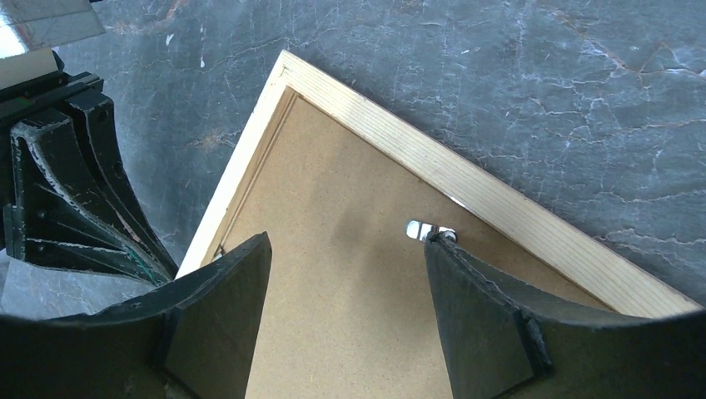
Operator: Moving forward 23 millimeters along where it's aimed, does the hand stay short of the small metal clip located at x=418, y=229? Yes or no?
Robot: No
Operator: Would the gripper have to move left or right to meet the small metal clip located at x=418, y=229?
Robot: Right
